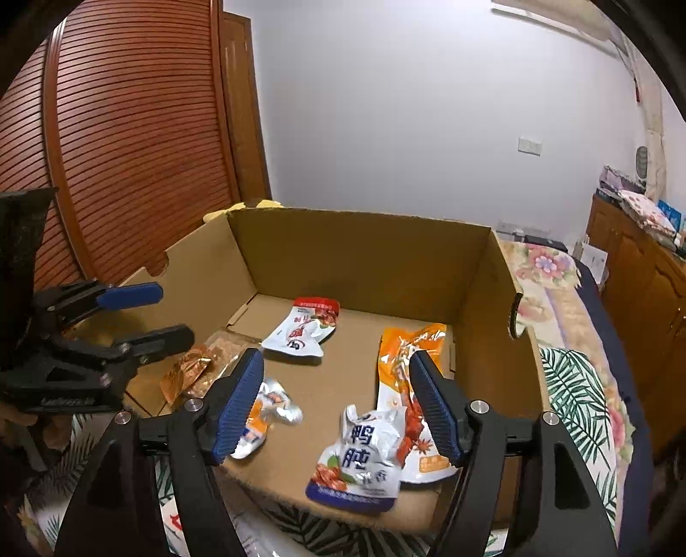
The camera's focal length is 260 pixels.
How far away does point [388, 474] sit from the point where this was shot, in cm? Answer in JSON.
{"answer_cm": 14.5}
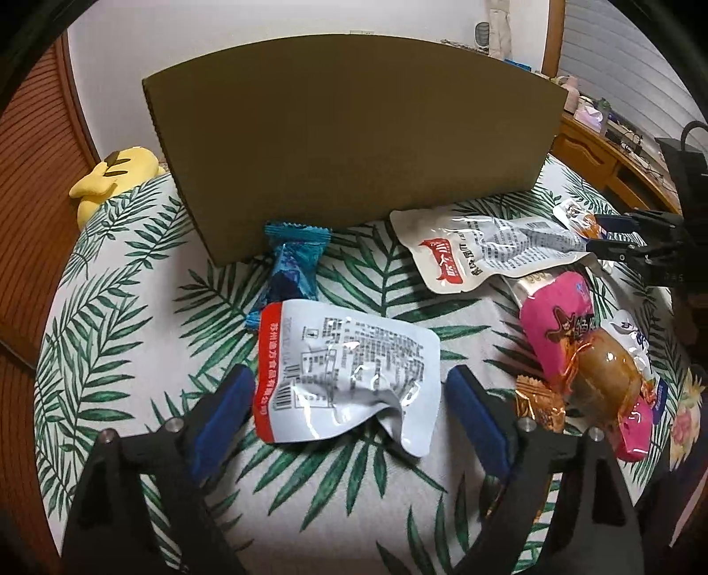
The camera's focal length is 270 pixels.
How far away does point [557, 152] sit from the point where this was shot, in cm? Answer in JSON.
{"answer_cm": 95.5}
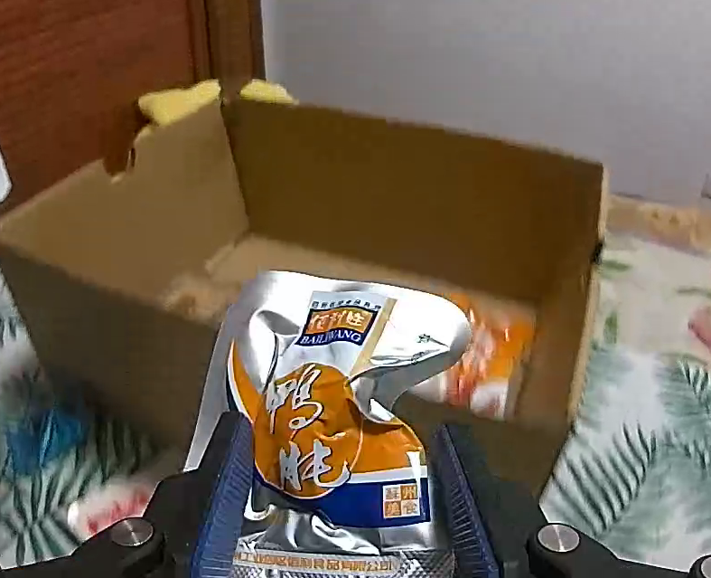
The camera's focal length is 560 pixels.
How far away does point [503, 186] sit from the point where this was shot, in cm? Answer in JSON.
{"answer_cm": 37.3}
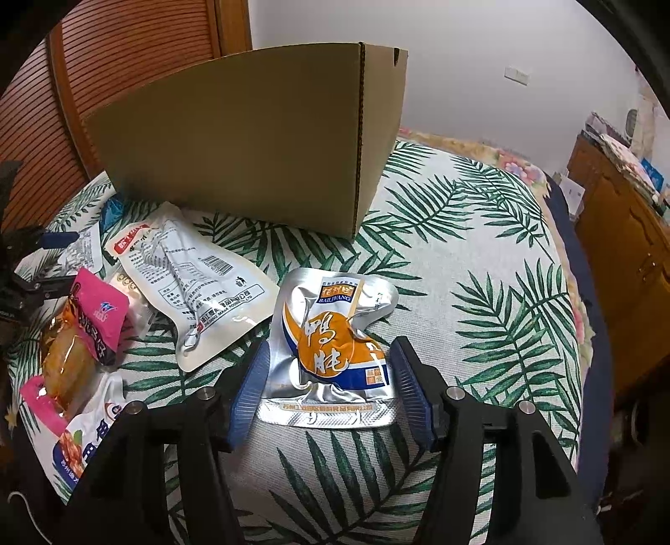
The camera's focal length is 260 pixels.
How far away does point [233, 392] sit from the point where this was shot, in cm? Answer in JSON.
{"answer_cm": 7.9}
